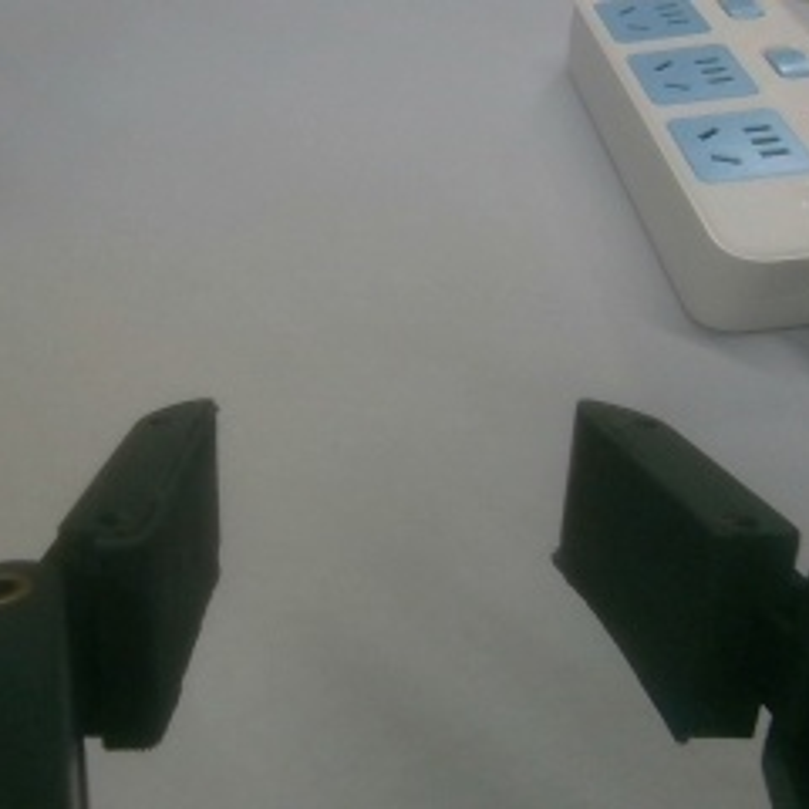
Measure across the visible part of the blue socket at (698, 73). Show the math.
Actual span ≈ 3.5 cm
Edge pixels: (637, 80), (744, 69)
Span in pixels = sqrt((744 - 637)^2 + (80 - 69)^2) = 108 px
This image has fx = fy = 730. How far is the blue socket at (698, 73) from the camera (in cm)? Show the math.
Depth = focal length * actual span / span in pixels = 730 * 3.5 / 108 = 23.7 cm
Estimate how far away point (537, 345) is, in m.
0.217
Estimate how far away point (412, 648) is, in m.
0.166
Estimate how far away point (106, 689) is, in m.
0.072
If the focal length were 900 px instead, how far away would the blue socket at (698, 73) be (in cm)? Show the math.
Depth = focal length * actual span / span in pixels = 900 * 3.5 / 108 = 29.2 cm
